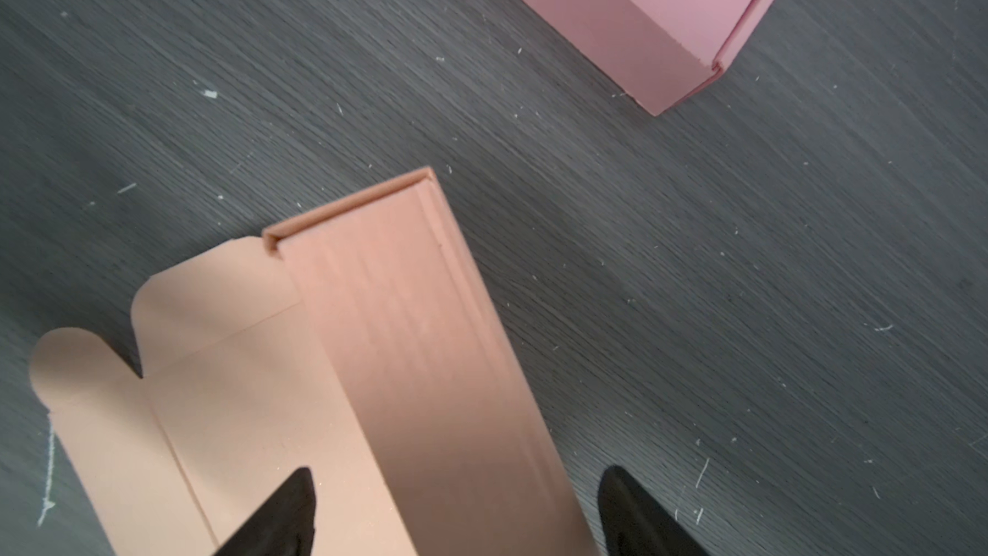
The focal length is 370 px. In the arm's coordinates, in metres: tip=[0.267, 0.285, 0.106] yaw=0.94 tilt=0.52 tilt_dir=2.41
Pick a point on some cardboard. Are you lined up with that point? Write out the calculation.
Cardboard: pixel (376, 256)
Spot straight below the gripper: (456, 486)
Offset right in the picture ≈ -0.020 m
Offset up in the picture ≈ 0.054 m
Picture right, in the arm's axes = (cos(yaw), sin(yaw)) = (cos(0.94), sin(0.94)) = (0.590, 0.808)
Picture up, in the arm's axes = (-sin(yaw), cos(yaw)) = (-0.808, 0.590)
Move = offset right * picture right + offset up * picture up = -0.020 * (0.590, 0.808) + 0.054 * (-0.808, 0.590) = (-0.055, 0.016) m
Target = tip + move = (0.267, 0.285) + (-0.055, 0.016) = (0.212, 0.301) m
Distance to move = sqrt((-0.055)^2 + 0.016^2) = 0.057 m
Lined up (within 0.02 m)? 0.057 >= 0.02, so no
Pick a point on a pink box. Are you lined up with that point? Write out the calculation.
Pink box: pixel (658, 8)
Spot straight below the gripper: (456, 486)
Offset right in the picture ≈ 0.090 m
Offset up in the picture ≈ 0.163 m
Picture right, in the arm's axes = (cos(yaw), sin(yaw)) = (cos(0.94), sin(0.94)) = (0.590, 0.808)
Picture up, in the arm's axes = (-sin(yaw), cos(yaw)) = (-0.808, 0.590)
Move = offset right * picture right + offset up * picture up = 0.090 * (0.590, 0.808) + 0.163 * (-0.808, 0.590) = (-0.079, 0.169) m
Target = tip + move = (0.267, 0.285) + (-0.079, 0.169) = (0.188, 0.454) m
Distance to move = sqrt((-0.079)^2 + 0.169^2) = 0.187 m
Lined up (within 0.02 m)? 0.187 >= 0.02, so no
